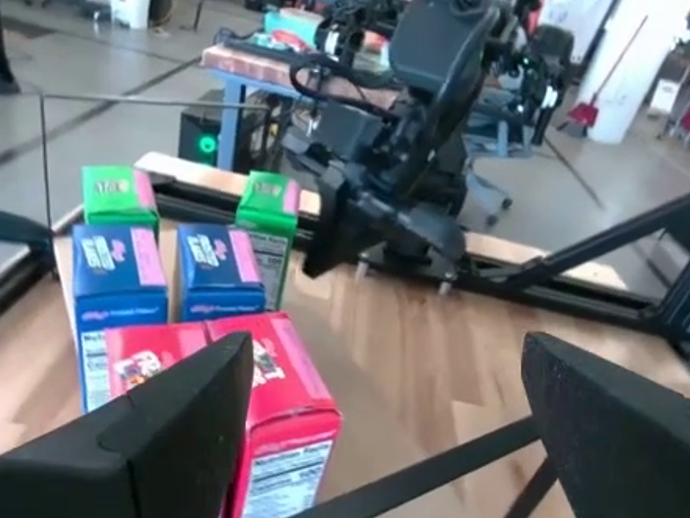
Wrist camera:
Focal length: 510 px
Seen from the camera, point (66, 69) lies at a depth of 385.9 cm.
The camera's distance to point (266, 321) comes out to 24.5 cm.
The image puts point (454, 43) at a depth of 33.6 cm.
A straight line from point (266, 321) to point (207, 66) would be 155.2 cm long.
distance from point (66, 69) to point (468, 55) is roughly 434.7 cm
